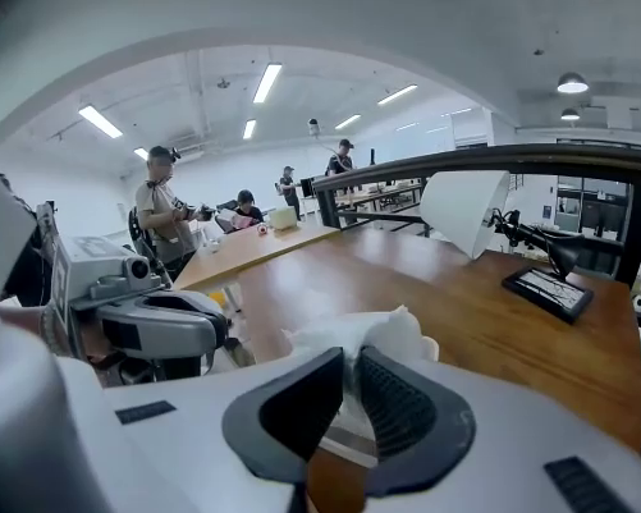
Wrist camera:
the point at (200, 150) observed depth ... 466 centimetres
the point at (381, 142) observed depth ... 476 centimetres
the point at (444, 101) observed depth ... 323 centimetres
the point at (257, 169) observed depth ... 520 centimetres
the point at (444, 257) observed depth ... 42 centimetres
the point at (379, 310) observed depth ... 32 centimetres
